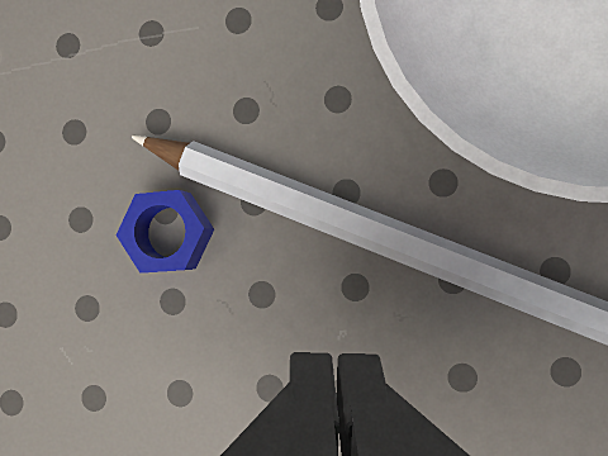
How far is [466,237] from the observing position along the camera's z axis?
0.168m

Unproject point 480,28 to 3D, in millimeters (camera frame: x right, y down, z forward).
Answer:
(41, -46, 165)

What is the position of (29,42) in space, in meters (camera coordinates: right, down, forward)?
(-0.073, -0.049, 0.184)

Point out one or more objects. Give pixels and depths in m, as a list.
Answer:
- pencil (422, 251): 0.161 m
- nut (142, 221): 0.172 m

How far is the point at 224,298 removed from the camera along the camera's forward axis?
6.88 inches

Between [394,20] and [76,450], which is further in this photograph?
[76,450]

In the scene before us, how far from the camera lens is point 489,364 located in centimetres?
16.6

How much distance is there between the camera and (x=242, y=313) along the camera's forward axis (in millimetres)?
174

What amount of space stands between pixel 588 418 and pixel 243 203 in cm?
9.5

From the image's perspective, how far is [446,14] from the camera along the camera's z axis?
0.164 meters

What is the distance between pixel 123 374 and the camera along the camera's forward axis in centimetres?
17.7

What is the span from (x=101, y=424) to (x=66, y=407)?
1.1 cm

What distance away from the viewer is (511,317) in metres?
0.166

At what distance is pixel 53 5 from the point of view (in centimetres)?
18.3

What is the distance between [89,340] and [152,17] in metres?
0.085
